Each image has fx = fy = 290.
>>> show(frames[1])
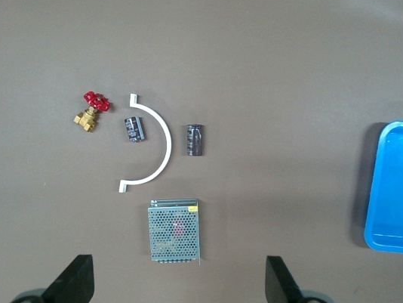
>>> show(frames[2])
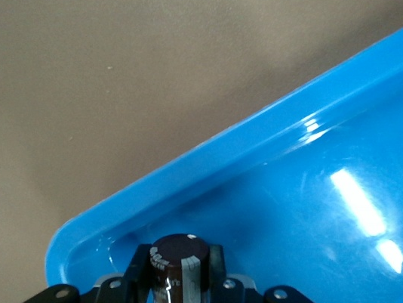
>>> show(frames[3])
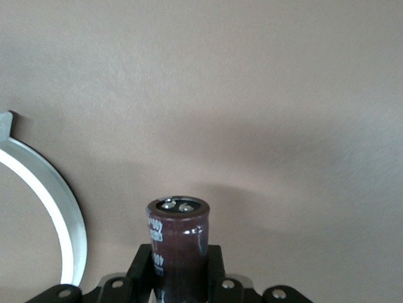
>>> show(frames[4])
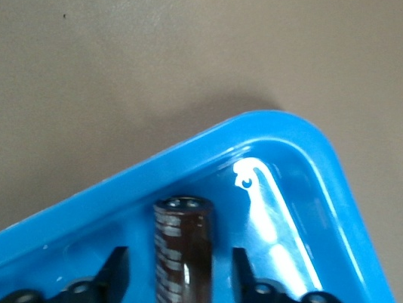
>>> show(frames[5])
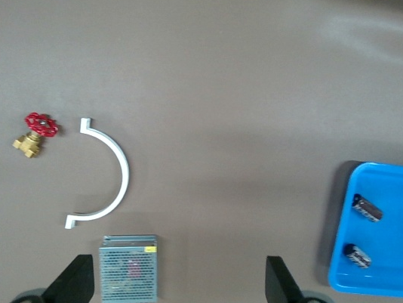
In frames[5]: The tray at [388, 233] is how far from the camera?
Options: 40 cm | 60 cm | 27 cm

60 cm

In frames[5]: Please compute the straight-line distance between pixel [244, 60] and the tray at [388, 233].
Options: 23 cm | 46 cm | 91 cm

46 cm

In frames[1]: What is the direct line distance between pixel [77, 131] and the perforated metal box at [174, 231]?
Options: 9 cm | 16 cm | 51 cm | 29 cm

29 cm

